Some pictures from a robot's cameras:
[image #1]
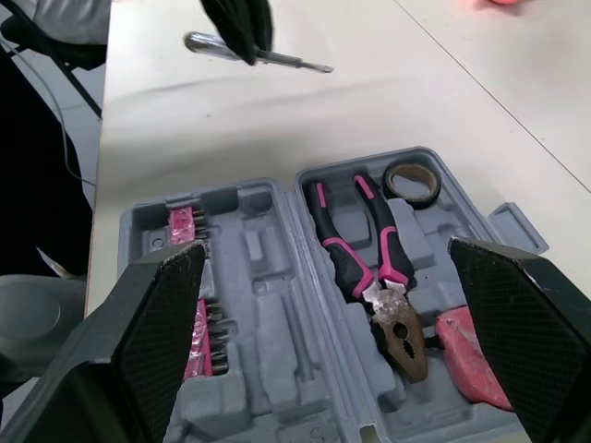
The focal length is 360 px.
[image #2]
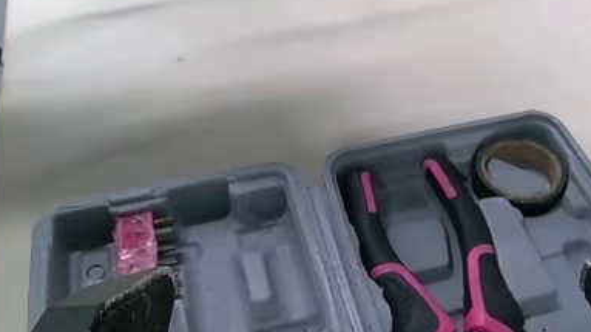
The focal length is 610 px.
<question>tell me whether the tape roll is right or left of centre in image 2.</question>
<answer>right</answer>
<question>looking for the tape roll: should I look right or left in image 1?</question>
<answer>right</answer>
